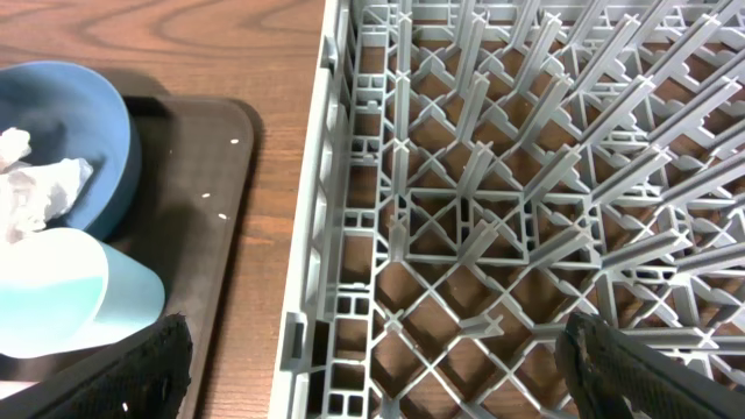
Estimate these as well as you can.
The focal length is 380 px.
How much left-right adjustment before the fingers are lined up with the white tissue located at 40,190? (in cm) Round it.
26 cm to the left
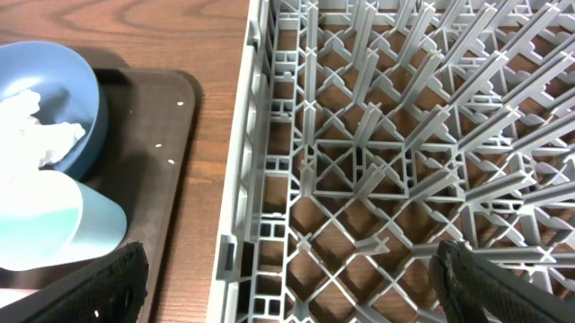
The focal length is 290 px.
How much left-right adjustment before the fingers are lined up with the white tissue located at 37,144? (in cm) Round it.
26 cm to the left
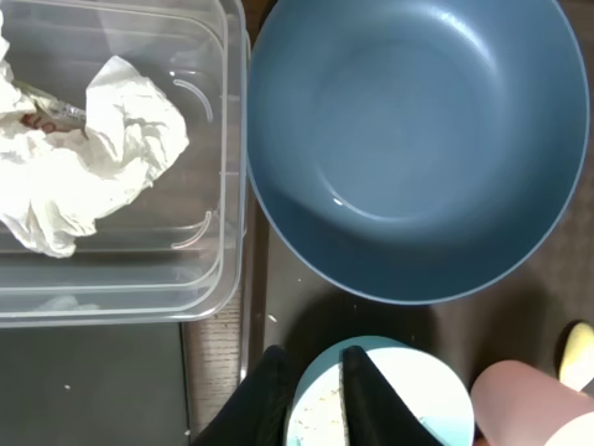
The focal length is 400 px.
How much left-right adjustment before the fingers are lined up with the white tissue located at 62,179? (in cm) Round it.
11 cm to the left
